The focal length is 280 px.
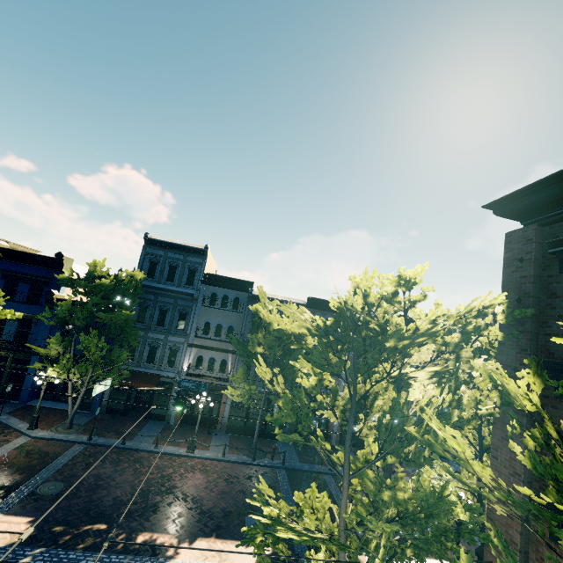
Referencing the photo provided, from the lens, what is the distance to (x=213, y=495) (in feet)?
47.7

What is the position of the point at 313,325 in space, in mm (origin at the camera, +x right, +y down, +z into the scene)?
(924, 1279, 8102)

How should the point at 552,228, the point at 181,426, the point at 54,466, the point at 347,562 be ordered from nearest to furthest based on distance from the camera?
the point at 347,562 → the point at 552,228 → the point at 54,466 → the point at 181,426

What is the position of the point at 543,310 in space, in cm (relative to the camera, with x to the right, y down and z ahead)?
(676, 74, 727)

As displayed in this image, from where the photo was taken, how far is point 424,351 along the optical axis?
8734 millimetres

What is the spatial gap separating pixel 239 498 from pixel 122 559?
19.5ft

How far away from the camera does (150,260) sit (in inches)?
929

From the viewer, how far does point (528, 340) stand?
7238mm

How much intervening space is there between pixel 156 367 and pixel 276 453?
11.4 meters

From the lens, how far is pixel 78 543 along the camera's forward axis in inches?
411

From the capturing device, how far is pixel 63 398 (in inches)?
871

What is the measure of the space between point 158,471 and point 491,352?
58.6ft

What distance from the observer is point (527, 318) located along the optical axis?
738cm

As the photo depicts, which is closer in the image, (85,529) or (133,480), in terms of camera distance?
(85,529)

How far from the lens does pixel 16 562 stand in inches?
367

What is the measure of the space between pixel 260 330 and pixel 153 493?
9793mm

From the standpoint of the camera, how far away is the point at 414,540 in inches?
265

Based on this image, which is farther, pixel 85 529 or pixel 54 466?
pixel 54 466

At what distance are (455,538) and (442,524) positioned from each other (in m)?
1.04

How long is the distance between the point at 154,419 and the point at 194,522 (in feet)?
37.4

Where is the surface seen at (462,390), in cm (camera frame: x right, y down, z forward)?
(483, 290, 752)

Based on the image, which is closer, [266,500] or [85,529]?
[85,529]

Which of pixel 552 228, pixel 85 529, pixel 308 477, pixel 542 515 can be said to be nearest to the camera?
pixel 542 515
